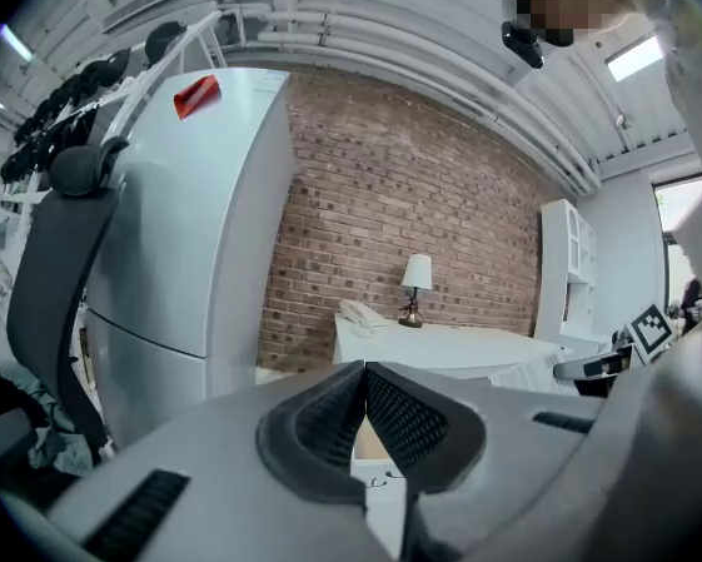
(1) Based on this photo, what's the distance between pixel (432, 193) and pixel (507, 205) (cm)? A rough figure will do. Don't use digits.
Solution: seventy-six centimetres
(2) Is pixel (386, 278) out past 57 centimetres from the camera?
Solution: yep
(3) Is pixel (507, 205) more in the foreground than pixel (322, 139)?
Solution: nope
